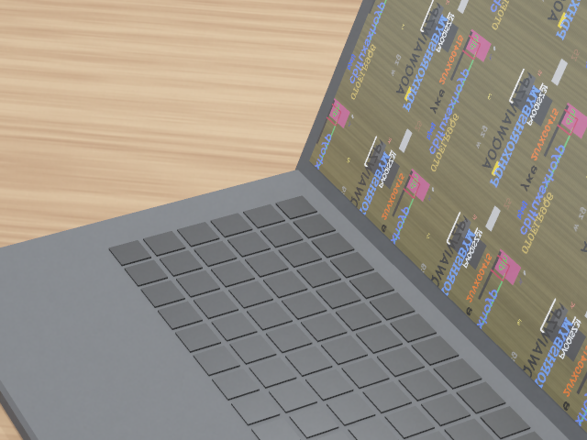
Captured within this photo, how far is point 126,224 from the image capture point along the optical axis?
34.74 inches

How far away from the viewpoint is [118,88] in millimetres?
1020

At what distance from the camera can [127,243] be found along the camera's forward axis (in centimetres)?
86.7

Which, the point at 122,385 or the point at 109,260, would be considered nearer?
the point at 122,385

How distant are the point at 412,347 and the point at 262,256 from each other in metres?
0.099

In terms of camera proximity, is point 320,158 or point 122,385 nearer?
point 122,385

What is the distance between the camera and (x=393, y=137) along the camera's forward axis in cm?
86.9

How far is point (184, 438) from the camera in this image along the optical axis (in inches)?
29.47

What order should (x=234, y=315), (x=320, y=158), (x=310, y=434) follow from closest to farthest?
1. (x=310, y=434)
2. (x=234, y=315)
3. (x=320, y=158)

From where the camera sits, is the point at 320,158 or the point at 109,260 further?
the point at 320,158

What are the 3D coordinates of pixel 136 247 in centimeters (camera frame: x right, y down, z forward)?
(-7.9, 1.4, 86.4)

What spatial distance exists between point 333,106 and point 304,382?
185 mm

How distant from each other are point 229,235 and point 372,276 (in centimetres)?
7.8

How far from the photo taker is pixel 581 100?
2.511 feet

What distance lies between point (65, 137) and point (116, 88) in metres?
0.063

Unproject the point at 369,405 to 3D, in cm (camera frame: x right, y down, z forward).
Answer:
(3.4, 8.3, 77.2)

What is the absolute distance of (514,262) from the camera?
0.793 metres

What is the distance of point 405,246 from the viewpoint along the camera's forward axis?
0.855 m

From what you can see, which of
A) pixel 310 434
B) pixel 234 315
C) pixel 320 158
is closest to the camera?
pixel 310 434

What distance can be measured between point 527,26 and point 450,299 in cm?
13.5

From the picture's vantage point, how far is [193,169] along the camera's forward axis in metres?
0.951

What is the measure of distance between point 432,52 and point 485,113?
51 mm

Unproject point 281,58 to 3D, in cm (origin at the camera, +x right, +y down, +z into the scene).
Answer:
(-0.8, -9.9, 106.0)
